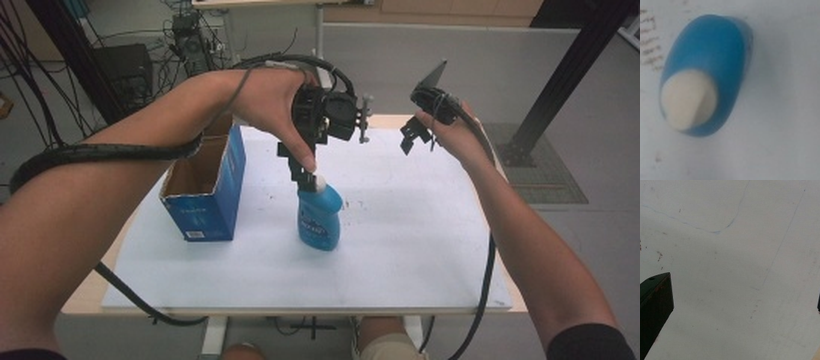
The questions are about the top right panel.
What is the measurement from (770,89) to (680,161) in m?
0.147

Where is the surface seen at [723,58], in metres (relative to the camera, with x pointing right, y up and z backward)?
(-0.004, 0.019, -0.201)

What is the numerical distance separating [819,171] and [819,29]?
0.567ft

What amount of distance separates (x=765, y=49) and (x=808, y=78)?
0.061 metres

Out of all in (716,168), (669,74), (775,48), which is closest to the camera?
(669,74)

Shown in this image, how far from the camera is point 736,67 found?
210mm

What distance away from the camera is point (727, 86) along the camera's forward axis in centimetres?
20.2

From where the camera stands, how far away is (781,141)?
0.383 meters

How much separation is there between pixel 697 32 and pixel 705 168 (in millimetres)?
232

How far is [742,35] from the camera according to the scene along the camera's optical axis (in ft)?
0.721

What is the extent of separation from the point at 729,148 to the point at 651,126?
0.333ft

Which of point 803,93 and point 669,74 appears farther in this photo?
point 803,93

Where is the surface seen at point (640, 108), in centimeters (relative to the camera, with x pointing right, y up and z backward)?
(-11.0, -2.3, -38.6)

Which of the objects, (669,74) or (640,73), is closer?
(669,74)

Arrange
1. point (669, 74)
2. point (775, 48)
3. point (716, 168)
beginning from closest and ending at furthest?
point (669, 74), point (775, 48), point (716, 168)

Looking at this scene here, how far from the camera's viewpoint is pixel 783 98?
372mm

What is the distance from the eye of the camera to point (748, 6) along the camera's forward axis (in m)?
0.356

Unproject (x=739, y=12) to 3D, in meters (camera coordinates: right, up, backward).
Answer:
(0.011, 0.086, -0.358)

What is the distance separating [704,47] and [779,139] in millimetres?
217

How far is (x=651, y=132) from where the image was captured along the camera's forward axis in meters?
0.392

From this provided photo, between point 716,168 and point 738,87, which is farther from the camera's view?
point 716,168

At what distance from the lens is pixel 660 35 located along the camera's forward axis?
368 mm

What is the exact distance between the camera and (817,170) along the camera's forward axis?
38.7 cm
